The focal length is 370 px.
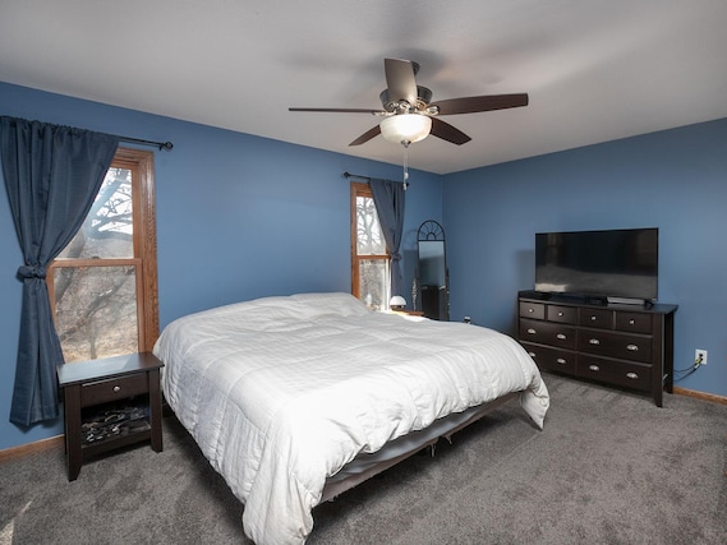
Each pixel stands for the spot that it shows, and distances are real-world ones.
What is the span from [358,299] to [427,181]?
2185 mm

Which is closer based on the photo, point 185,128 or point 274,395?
point 274,395

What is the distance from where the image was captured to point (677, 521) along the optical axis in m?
1.75

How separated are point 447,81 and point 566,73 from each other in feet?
2.42

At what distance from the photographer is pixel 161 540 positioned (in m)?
1.71

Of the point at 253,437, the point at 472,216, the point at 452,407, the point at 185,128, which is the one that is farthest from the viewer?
the point at 472,216

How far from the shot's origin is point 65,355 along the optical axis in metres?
2.77

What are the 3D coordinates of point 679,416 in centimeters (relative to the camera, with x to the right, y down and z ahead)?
(250, 114, 288)

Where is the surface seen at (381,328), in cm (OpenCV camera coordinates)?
(14, 44, 288)

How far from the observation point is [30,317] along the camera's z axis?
8.00 ft

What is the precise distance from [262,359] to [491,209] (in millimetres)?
3764

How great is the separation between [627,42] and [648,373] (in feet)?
8.62

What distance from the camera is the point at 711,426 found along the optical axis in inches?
106

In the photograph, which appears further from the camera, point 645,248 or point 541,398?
point 645,248

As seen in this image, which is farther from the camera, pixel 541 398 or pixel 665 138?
pixel 665 138

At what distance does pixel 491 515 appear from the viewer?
1.83m

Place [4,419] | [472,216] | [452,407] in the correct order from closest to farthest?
[452,407], [4,419], [472,216]

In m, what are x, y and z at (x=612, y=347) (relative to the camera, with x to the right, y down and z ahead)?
(2.28, 0.69, 3.34)

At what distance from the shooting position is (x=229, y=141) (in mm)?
3384

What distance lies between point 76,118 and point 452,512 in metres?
3.52

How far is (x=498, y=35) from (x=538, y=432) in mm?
2567

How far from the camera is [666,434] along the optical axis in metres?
2.60

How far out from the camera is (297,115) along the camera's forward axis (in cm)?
304
